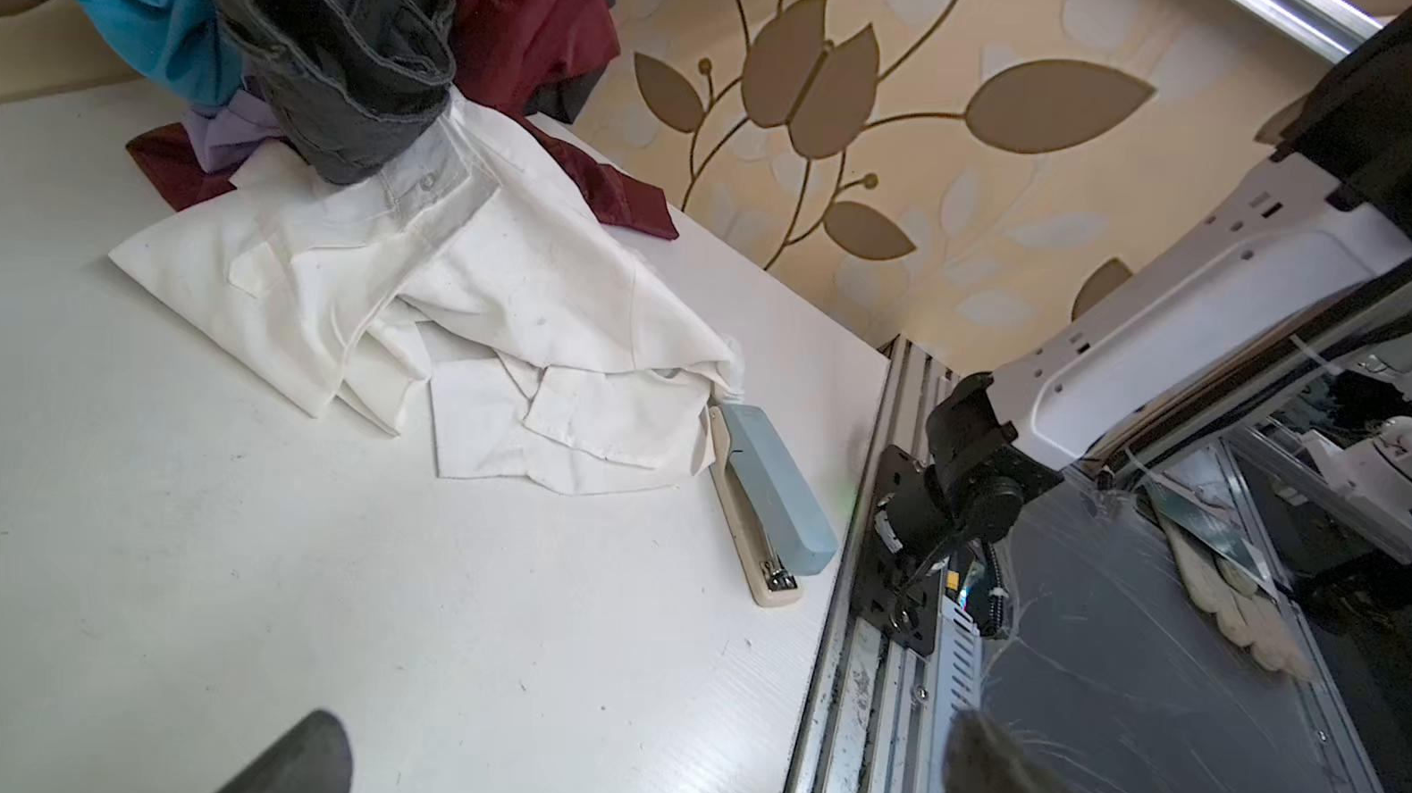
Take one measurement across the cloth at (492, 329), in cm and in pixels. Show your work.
True size ≈ 36.5 cm
Endpoints: (259, 150), (684, 476)
Apparent size = √((684 - 259)² + (476 - 150)²) = 536 px
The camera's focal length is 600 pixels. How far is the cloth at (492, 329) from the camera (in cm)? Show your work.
Depth = focal length · true size / apparent size = 600 · 36.5 / 536 = 40.9 cm
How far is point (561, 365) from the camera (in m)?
0.465
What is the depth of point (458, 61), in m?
0.431
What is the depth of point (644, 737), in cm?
34.1
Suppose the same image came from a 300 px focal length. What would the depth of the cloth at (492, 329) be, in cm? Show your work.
Depth = focal length · true size / apparent size = 300 · 36.5 / 536 = 20.4 cm
